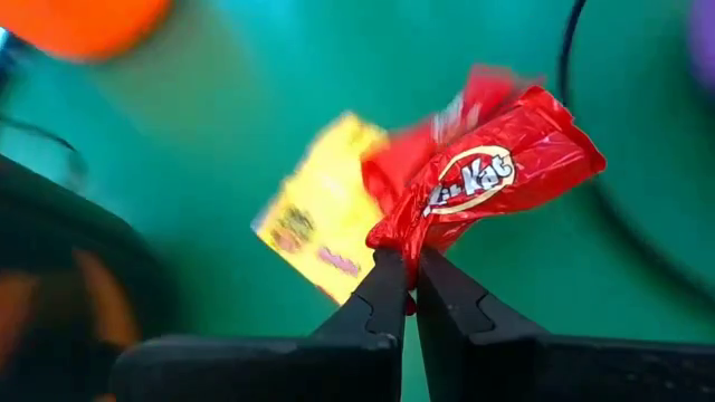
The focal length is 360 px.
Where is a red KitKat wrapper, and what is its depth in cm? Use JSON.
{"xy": [515, 162], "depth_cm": 9.6}
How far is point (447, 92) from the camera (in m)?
0.188
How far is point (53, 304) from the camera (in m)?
0.121
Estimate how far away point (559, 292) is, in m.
0.135
